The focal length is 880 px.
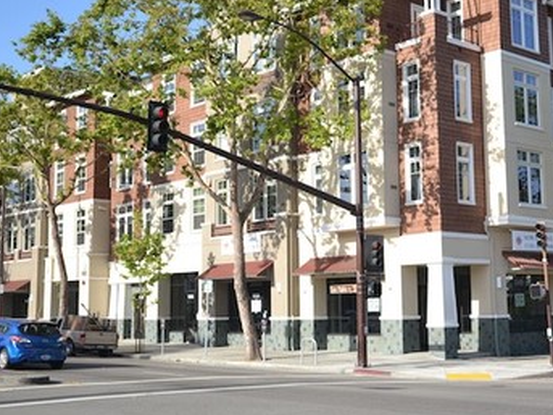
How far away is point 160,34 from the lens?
3137 cm

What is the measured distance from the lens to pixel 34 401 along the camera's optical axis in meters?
16.7

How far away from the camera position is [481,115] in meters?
33.4

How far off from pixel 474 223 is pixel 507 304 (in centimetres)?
349

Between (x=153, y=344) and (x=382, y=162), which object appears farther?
(x=153, y=344)

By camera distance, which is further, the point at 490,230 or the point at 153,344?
the point at 153,344

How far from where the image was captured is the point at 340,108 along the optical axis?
111ft

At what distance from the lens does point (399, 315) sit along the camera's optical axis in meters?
32.1

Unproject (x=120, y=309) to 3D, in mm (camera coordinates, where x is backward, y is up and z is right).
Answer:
(-48838, -5555, -8525)

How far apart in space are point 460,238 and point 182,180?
1822 centimetres

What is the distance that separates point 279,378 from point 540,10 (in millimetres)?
21353

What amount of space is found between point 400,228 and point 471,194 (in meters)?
2.96

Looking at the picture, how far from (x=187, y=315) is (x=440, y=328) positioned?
18.3 m

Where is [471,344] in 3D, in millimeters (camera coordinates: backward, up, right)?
(-32724, -5173, 7355)

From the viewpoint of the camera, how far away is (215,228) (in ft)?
137

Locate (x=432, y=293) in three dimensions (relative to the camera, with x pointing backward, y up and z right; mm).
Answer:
(-30870, -3037, 5552)

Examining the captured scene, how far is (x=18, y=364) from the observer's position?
2708 cm

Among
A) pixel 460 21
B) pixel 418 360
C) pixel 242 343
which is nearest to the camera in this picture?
pixel 418 360

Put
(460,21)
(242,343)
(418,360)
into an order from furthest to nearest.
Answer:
(242,343), (460,21), (418,360)

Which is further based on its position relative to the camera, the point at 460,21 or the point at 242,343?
the point at 242,343

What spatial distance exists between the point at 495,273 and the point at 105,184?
2655 cm

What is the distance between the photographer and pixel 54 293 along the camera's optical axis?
5362cm

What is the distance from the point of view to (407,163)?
1283 inches
